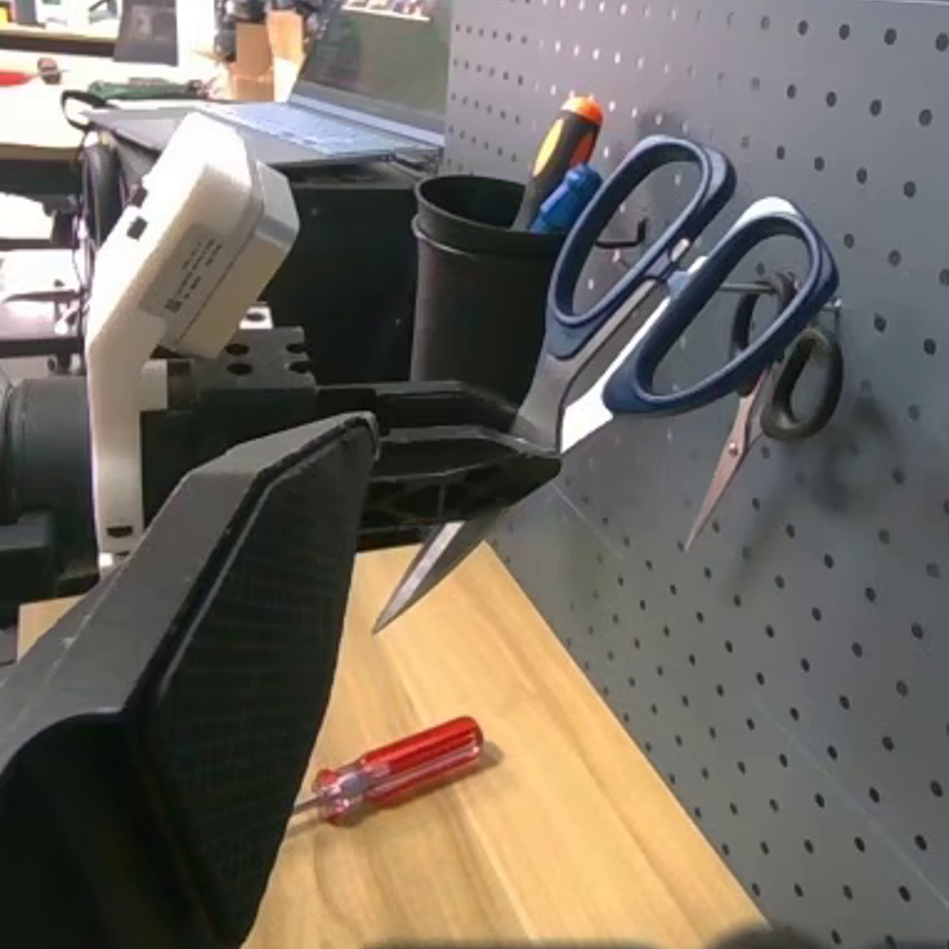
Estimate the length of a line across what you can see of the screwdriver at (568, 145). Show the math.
Real size: about 7.6 cm
Edges: (527, 228), (592, 99)
Size in the image = sqrt((592 - 527)^2 + (228 - 99)^2) = 144 px
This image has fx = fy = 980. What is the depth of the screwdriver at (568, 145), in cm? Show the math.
Distance = focal length * real size / size in the image = 980 * 7.6 / 144 = 51.7 cm
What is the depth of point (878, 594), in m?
0.350
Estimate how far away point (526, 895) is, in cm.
42.4
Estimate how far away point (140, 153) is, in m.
0.885
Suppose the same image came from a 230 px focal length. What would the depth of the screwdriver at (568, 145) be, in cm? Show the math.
Distance = focal length * real size / size in the image = 230 * 7.6 / 144 = 12.1 cm
